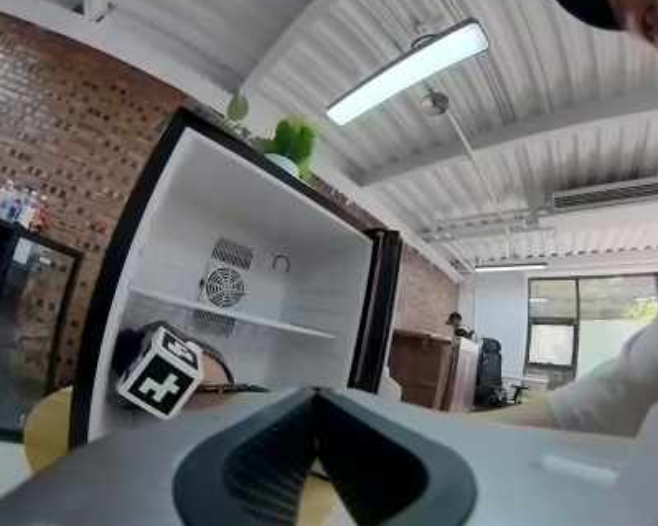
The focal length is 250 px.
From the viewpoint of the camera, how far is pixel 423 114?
2013 mm

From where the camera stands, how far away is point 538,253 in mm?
3594

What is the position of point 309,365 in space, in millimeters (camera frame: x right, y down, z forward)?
(-38, 209, 485)

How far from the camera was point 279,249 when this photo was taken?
0.576 metres

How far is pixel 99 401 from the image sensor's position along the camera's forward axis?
0.557 feet

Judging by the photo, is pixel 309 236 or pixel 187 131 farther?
pixel 309 236

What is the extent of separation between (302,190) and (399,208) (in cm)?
335.7

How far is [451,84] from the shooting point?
5.373ft

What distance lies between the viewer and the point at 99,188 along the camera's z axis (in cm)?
123.9

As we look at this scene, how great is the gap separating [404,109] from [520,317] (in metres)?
3.791

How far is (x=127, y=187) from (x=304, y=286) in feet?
5.391

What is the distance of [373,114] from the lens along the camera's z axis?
7.021ft

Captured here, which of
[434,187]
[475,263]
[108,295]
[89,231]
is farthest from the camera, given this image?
[475,263]

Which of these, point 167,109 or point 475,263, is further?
point 475,263

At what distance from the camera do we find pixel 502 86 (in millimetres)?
1504

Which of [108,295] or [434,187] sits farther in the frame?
[434,187]

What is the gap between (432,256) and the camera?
13.062ft

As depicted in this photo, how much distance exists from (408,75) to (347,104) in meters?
0.474

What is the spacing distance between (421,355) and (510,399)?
6.390 ft

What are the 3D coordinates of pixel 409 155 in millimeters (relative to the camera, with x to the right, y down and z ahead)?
(883, -1159, 2557)

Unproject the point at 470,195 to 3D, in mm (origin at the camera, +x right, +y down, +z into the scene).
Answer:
(1768, -841, 2877)

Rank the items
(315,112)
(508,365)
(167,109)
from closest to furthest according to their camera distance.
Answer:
(167,109)
(315,112)
(508,365)

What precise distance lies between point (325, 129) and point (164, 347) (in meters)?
2.648
